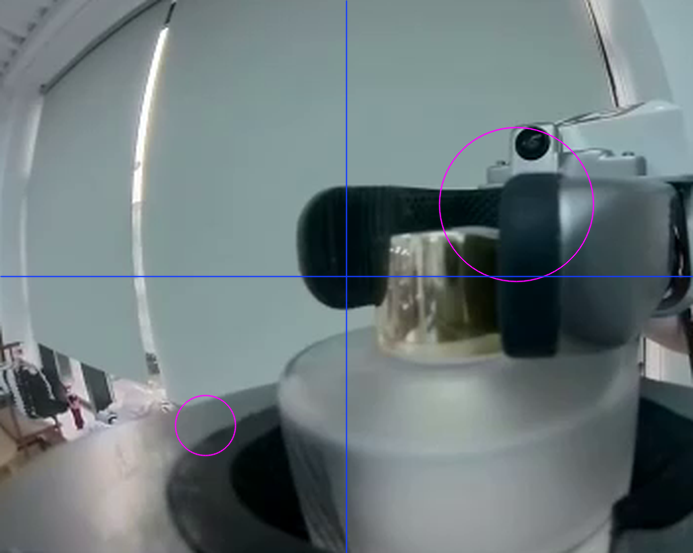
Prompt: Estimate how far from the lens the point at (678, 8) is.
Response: Its depth is about 23.1 cm.

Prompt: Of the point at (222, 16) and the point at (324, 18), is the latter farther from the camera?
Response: Nope

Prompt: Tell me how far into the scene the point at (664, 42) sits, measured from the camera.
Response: About 28.4 cm from the camera.

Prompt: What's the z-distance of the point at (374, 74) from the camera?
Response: 80.7 cm, roughly.

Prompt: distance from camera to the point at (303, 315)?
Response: 96.6 cm or so.

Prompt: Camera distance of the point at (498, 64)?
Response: Estimated at 65.5 cm.

